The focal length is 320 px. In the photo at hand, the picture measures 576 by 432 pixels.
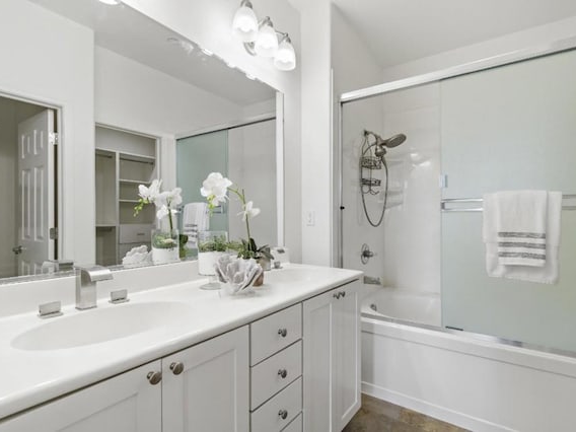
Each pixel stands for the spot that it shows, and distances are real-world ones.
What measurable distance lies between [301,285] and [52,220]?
94cm

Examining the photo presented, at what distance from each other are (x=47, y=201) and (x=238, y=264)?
2.15ft

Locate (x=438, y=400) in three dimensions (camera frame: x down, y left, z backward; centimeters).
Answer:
(104, -86, -176)

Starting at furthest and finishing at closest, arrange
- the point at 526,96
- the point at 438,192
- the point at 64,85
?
the point at 438,192 → the point at 526,96 → the point at 64,85

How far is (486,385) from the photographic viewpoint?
1617mm

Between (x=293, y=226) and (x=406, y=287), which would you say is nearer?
(x=293, y=226)

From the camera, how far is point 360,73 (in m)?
2.60

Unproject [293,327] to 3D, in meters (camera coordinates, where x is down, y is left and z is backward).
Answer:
(0.41, -0.02, -1.18)

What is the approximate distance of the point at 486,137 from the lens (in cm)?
179

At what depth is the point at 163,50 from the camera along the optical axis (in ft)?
4.68

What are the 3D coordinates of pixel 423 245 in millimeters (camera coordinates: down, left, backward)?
(269, -1226, -2807)

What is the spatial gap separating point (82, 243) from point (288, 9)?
192 centimetres

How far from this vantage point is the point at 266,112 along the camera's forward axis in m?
2.01

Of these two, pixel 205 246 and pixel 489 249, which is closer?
pixel 205 246

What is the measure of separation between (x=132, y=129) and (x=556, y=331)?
89.3 inches

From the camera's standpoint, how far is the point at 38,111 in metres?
1.06

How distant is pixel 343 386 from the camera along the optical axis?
4.95ft

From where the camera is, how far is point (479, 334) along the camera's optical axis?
5.69ft

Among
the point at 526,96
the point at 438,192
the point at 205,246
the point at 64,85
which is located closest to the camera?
the point at 64,85

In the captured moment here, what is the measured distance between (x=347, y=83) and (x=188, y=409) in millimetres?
2282

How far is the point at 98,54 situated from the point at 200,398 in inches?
48.2

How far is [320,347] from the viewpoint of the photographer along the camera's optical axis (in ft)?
4.40

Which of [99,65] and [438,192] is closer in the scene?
[99,65]
